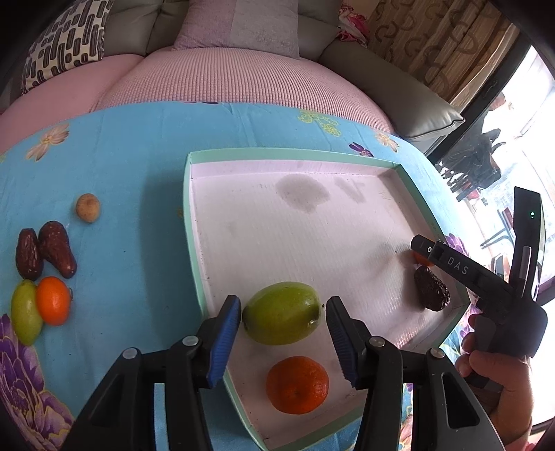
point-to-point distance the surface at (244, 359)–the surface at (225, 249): 0.08 m
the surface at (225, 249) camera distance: 0.16 m
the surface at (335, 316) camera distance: 0.10 m
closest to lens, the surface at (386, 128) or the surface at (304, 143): The surface at (304, 143)
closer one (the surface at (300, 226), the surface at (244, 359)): The surface at (244, 359)
